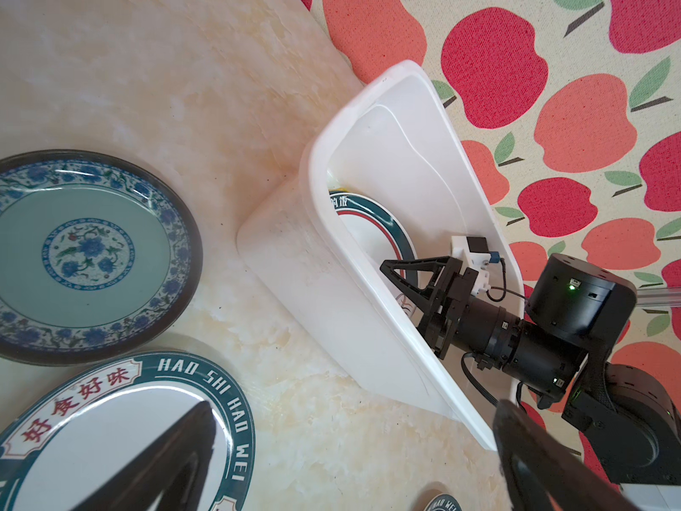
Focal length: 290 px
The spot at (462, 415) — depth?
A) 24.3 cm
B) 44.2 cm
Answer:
A
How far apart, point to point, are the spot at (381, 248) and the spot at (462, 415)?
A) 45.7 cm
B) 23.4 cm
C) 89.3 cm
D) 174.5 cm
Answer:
B
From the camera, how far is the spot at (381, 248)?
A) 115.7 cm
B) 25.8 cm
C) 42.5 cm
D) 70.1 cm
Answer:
C
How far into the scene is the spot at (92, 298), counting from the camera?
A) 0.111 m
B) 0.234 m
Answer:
B
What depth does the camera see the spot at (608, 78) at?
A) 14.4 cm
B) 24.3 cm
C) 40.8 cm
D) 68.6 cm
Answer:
C
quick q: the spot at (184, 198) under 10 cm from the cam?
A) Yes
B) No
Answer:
B
